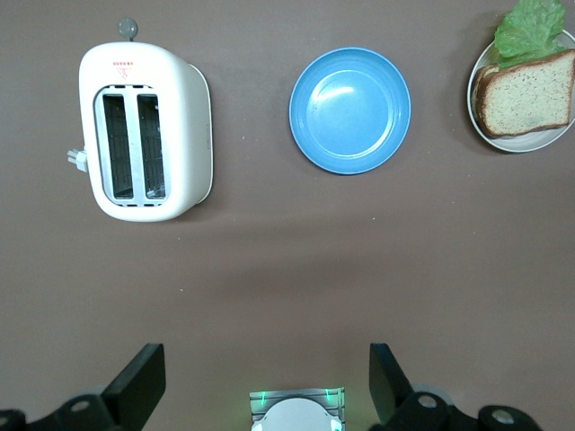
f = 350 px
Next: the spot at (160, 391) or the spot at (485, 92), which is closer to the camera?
the spot at (160, 391)
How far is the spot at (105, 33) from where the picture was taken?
approximately 55.0 cm
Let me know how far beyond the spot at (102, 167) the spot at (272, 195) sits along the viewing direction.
approximately 17.7 cm
